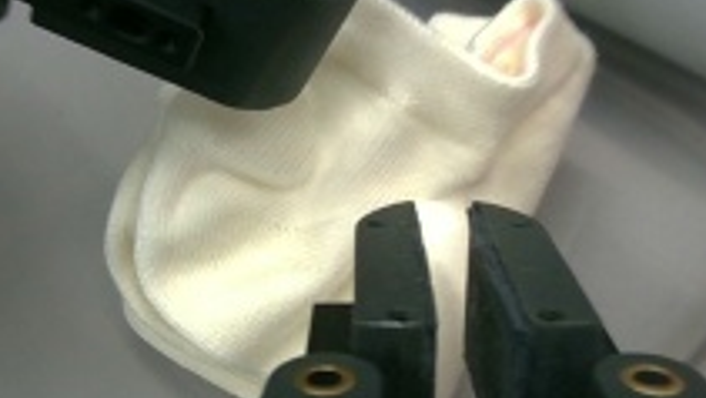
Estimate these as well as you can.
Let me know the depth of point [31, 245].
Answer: 7.0 in.
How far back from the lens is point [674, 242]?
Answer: 5.6 in.
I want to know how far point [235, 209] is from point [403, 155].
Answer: 1.1 in.
